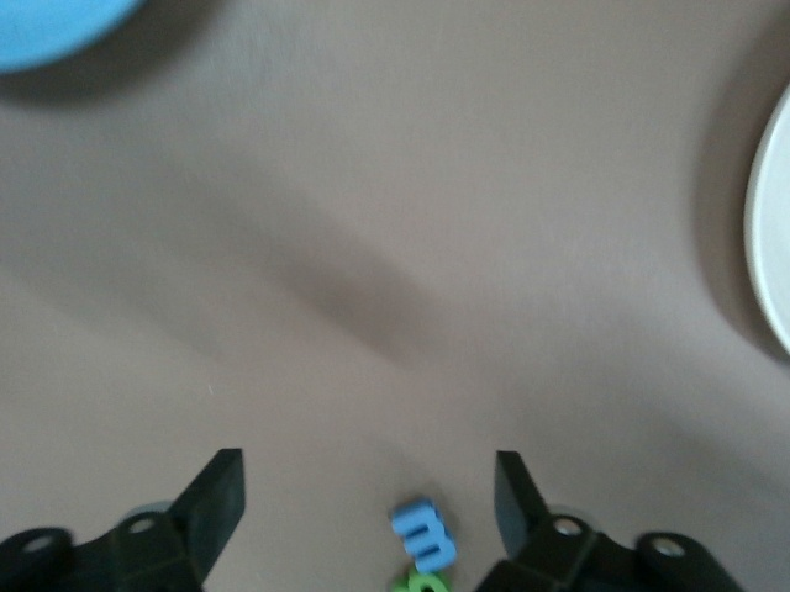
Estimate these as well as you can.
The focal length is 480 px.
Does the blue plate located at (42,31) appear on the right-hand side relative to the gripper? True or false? false
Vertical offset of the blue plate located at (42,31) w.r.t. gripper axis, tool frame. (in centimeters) 16 centimeters up
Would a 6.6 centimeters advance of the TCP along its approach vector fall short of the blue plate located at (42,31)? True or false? false
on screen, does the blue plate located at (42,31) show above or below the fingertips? above
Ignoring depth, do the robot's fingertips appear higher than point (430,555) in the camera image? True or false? true
